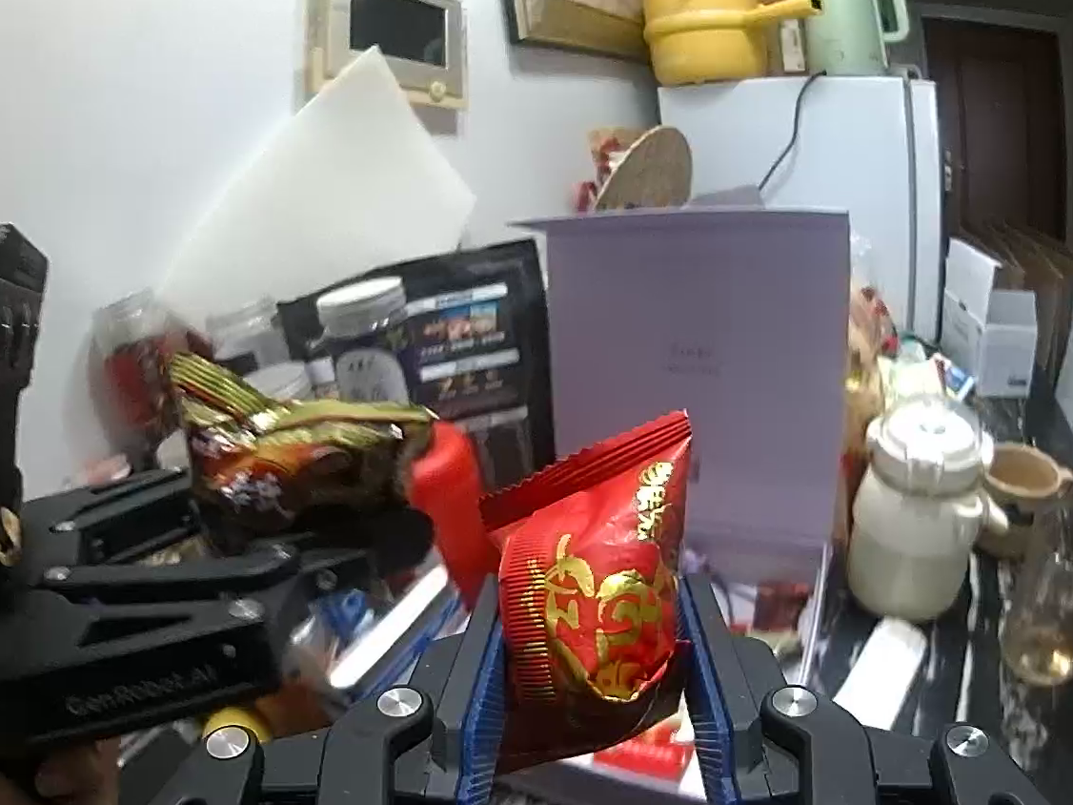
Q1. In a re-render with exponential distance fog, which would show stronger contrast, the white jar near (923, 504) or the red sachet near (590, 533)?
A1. The red sachet

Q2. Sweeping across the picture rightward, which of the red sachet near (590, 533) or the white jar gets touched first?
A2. The red sachet

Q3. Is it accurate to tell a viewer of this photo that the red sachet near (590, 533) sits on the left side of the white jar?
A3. Yes

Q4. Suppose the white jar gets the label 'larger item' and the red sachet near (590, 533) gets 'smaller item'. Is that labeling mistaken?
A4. No

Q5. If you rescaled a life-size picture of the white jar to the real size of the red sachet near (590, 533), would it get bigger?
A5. No

